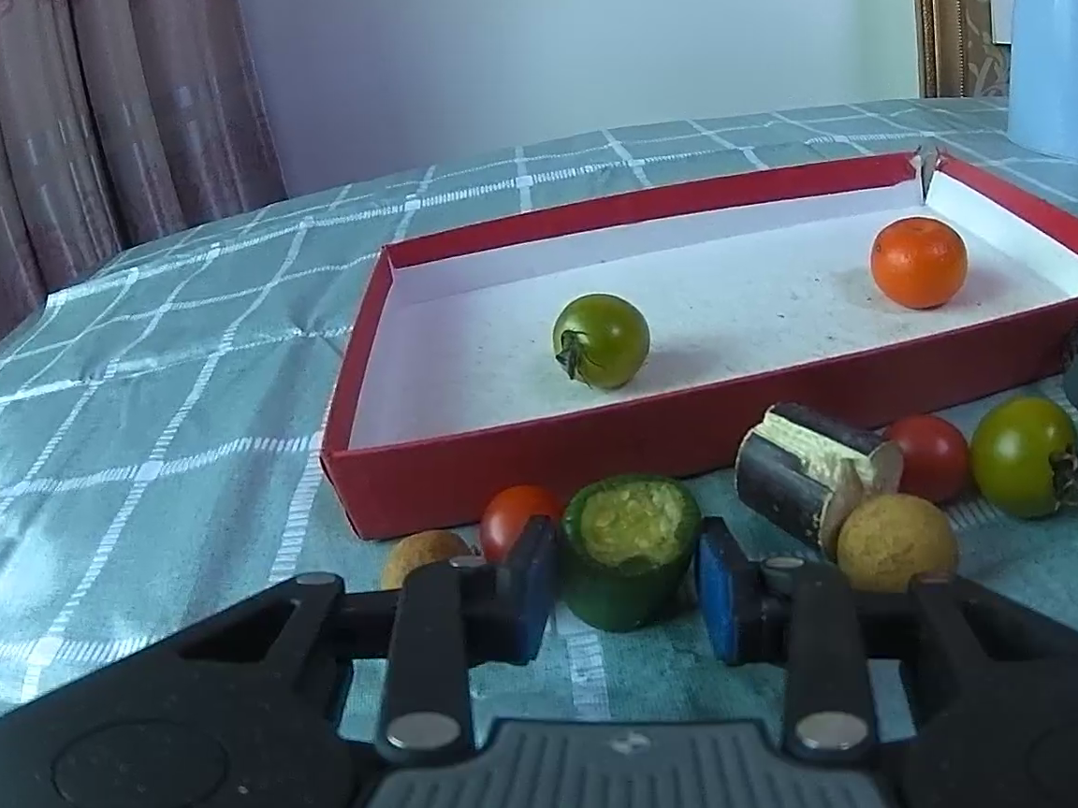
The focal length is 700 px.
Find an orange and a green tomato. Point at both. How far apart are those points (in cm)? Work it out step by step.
Orange: pixel (919, 260), depth ≈ 27.3 cm
Green tomato: pixel (602, 341), depth ≈ 24.5 cm
Offset in the image plane ≈ 13.5 cm
Depth offset = 27.3 - 24.5 = 2.8 cm
Total distance = √(offset in the image plane² + depth offset²) = √(13.5² + 2.8²) = 13.8 cm
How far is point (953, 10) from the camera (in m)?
0.907
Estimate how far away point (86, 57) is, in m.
0.734
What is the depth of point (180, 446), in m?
0.260
